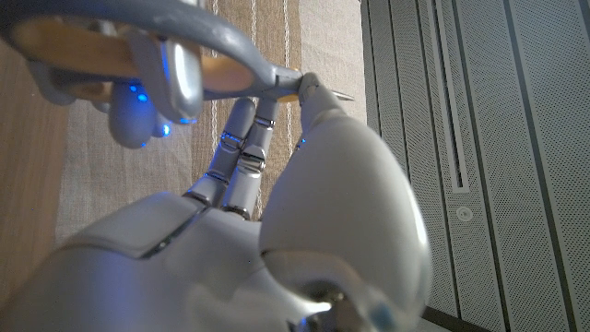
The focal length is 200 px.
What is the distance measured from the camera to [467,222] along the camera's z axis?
1071mm

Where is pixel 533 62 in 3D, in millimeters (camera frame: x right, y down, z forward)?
(1040, -456, 911)

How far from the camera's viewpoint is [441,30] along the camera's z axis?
1237 millimetres

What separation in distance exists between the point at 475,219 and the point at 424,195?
0.268 meters

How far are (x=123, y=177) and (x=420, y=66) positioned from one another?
160.3cm

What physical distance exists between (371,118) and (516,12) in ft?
2.833

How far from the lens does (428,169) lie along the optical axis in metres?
1.253

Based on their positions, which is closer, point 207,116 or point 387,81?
point 207,116

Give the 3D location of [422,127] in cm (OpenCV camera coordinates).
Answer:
(78.3, -26.7, 129.8)

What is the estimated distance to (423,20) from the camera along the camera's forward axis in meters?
1.335

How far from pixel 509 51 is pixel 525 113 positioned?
29.6 cm

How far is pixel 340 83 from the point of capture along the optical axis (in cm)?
74.9

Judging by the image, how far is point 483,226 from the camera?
1.016m

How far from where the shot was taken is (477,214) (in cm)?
103.6

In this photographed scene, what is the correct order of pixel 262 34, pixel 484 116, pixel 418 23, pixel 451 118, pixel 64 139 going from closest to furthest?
pixel 64 139 < pixel 262 34 < pixel 484 116 < pixel 451 118 < pixel 418 23

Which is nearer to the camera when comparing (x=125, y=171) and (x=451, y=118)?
(x=125, y=171)

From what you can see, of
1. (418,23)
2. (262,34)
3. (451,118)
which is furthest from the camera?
(418,23)

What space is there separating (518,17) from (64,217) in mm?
1749

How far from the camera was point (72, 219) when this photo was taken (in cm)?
40.4

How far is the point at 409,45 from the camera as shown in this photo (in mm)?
1409

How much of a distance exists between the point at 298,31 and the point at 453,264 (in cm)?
130.5

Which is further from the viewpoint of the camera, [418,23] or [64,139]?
[418,23]

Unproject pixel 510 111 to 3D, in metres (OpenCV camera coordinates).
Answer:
(0.992, -0.270, 0.963)
